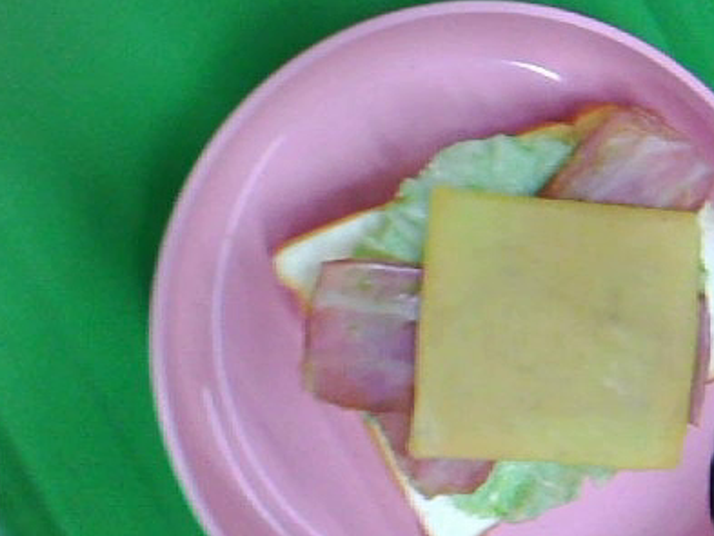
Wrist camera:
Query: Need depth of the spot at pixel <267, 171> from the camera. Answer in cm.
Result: It's 28.2 cm away.
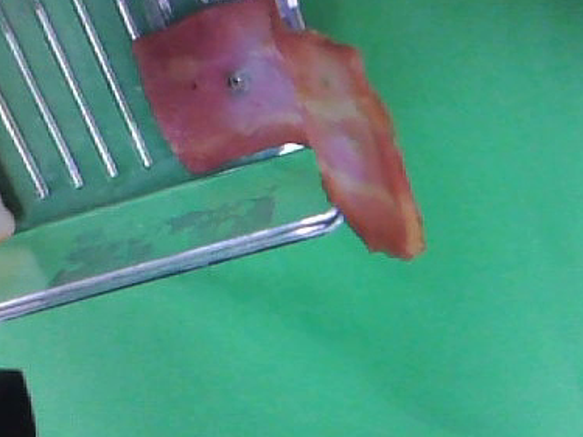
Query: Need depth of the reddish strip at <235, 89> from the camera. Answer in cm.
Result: It's 21.5 cm away.
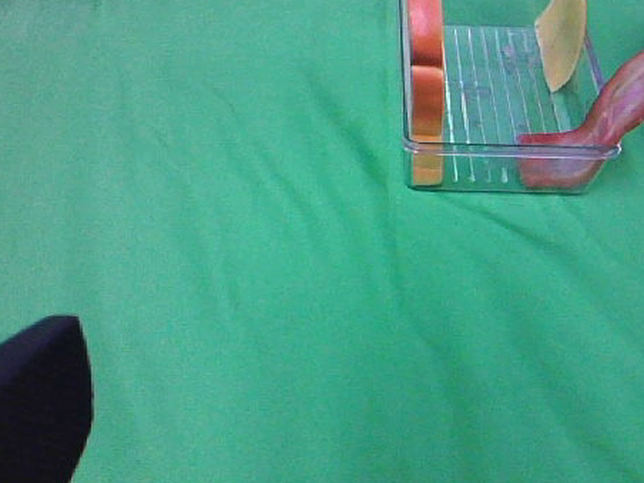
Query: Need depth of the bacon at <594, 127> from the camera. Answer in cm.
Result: It's 42.4 cm away.
